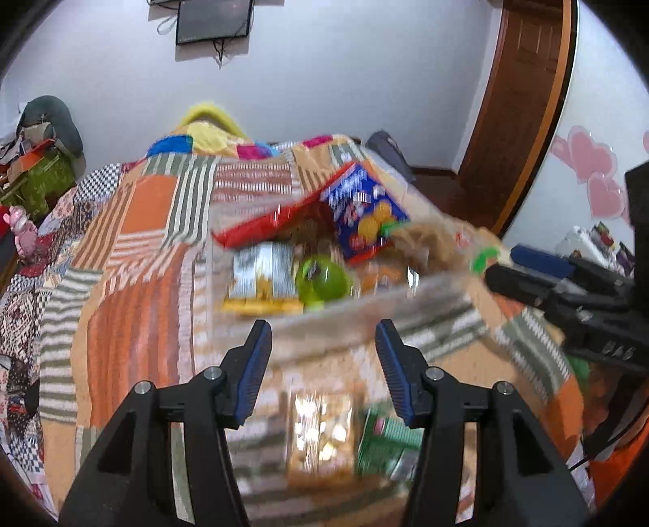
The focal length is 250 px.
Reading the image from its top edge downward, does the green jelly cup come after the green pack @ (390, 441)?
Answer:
no
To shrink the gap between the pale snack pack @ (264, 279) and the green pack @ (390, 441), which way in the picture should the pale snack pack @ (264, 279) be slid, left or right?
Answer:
right
